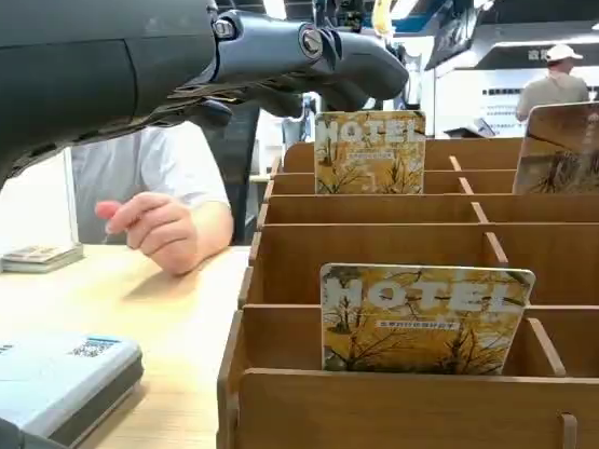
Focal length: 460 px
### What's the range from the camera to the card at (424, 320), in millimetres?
108 mm

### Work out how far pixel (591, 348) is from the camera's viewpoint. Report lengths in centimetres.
13.0 cm

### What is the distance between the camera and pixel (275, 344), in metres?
0.136 m

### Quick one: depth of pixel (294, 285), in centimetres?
17.2 cm

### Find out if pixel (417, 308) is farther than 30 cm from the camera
no

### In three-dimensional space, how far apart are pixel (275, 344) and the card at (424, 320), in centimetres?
4.7 cm

